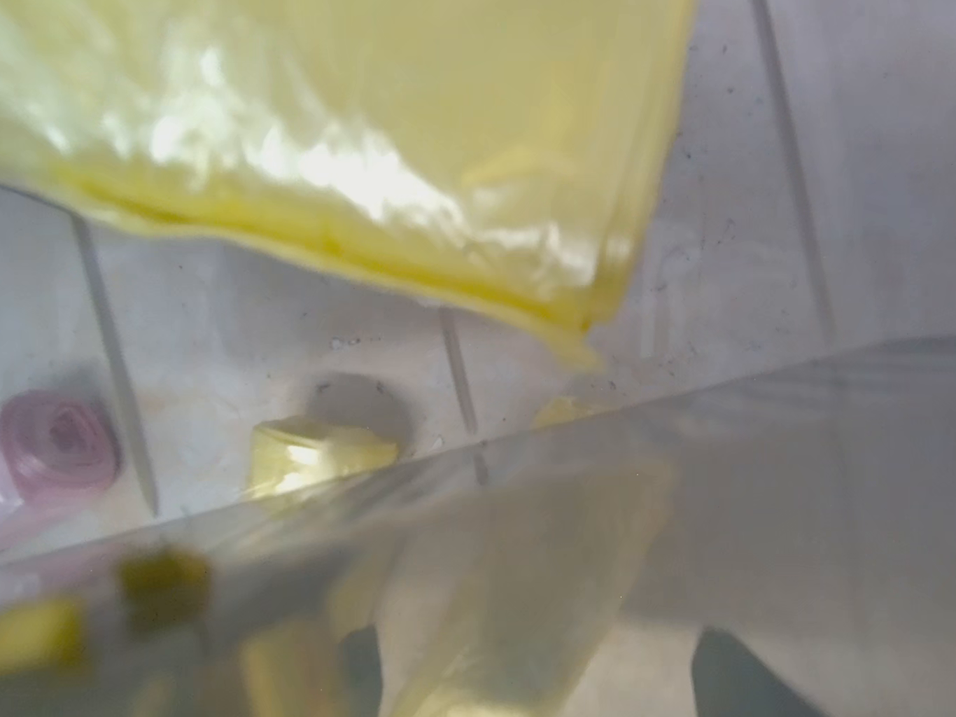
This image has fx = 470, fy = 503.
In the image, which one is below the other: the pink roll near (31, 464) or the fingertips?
the fingertips
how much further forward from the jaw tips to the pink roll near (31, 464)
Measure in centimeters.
roughly 4.9 centimeters
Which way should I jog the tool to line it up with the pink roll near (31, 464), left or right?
left
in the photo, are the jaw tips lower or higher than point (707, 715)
higher
